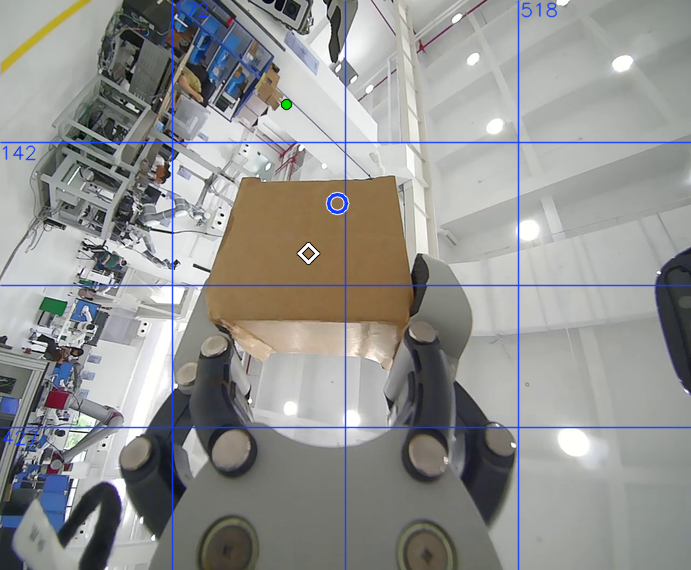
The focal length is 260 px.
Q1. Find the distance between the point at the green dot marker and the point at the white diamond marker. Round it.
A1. As the crow flies, the point at the green dot marker to the point at the white diamond marker is 5.0 m.

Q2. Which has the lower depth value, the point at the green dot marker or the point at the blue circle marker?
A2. Measured from the camera, the closer of the point at the green dot marker and the point at the blue circle marker is the point at the blue circle marker.

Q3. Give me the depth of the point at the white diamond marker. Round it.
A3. The z-distance from the camera to the point at the white diamond marker is 0.1 m.

